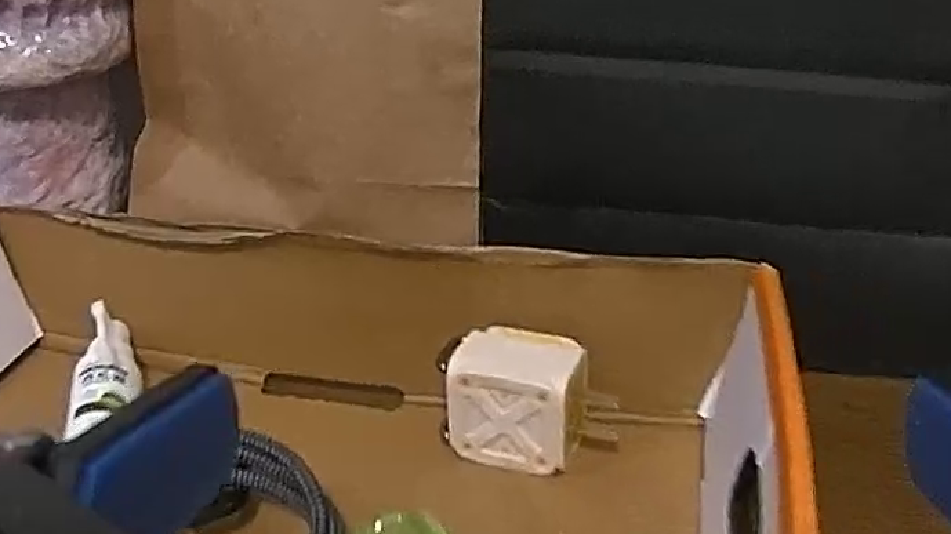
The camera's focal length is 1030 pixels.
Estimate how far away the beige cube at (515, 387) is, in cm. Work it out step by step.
Actual size ≈ 4.9 cm
Opposite edges: (502, 468), (525, 330)
Apparent size = √((525 − 502)² + (468 − 330)²) = 140 px
Depth = focal length × actual size / apparent size = 1030 × 4.9 / 140 = 36.0 cm
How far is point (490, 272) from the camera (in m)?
0.364
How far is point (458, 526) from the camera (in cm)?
31.5
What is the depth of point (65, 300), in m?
0.392
